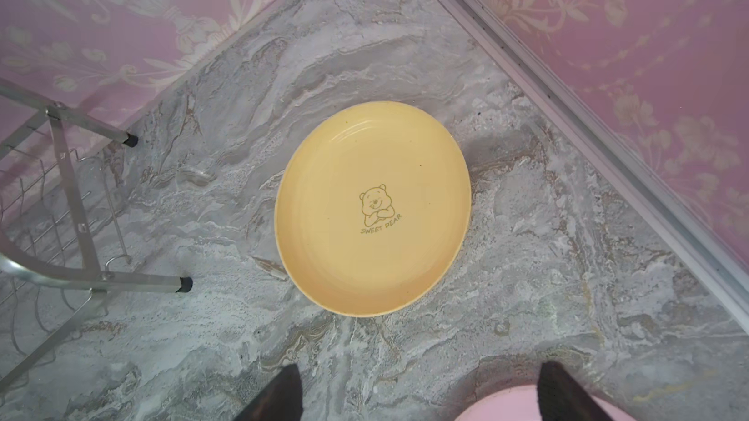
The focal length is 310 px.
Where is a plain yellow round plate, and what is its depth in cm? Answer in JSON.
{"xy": [372, 215], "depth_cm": 31.6}
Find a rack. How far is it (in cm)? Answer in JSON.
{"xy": [53, 211], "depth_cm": 43.3}
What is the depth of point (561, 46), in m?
0.33
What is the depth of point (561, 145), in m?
0.29
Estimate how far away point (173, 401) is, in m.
0.32
